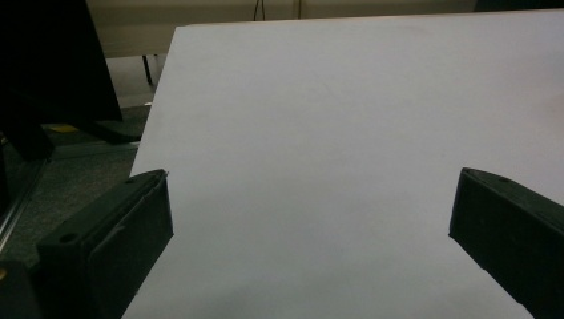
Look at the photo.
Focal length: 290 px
Input: How far away does the spot at column 241, row 186 sit from the point where this was shot? Tell me briefly.
Output: 178mm from the camera.
Input: Given the spot at column 439, row 91 and the spot at column 440, row 172, return the one closer to the camera. Tell me briefly.
Output: The spot at column 440, row 172 is the nearer one.
Input: Please compare the spot at column 241, row 229 and the spot at column 27, row 213 and say which is nearer to the camera. Tell me briefly.
Output: It looks like the spot at column 241, row 229 is nearer.
